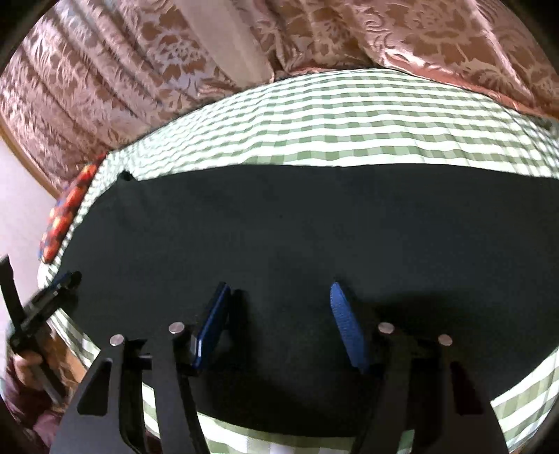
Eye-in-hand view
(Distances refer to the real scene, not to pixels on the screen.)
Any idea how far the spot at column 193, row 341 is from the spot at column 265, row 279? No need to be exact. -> 6 cm
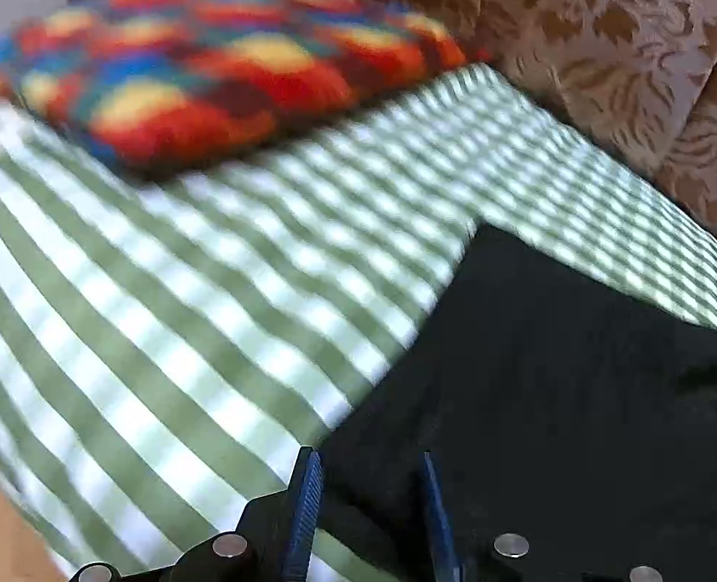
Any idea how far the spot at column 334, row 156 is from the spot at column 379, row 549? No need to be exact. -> 25 cm
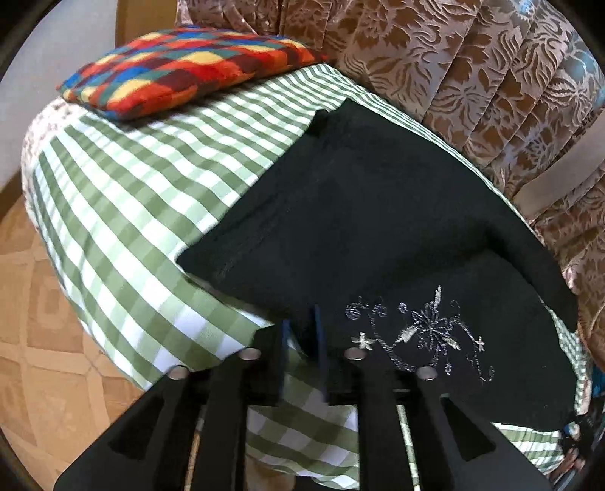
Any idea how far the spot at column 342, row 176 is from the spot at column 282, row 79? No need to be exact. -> 26 cm
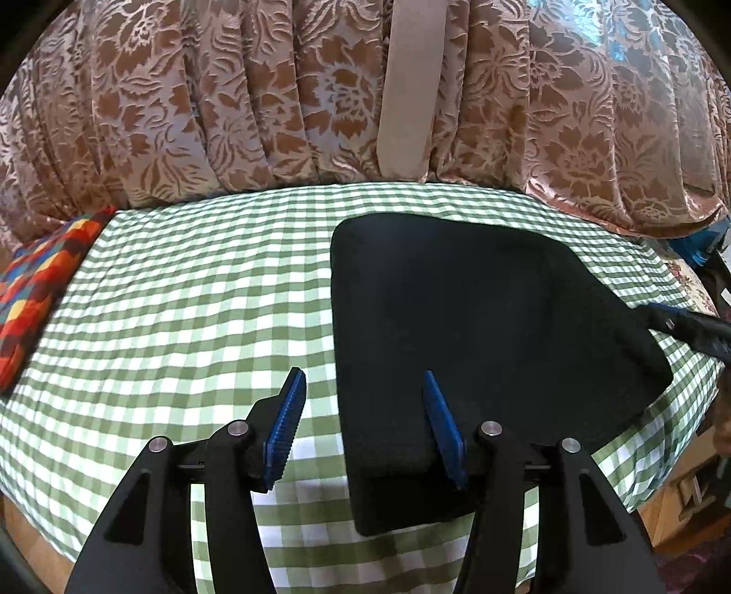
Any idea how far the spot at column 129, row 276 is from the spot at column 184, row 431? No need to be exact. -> 28 cm
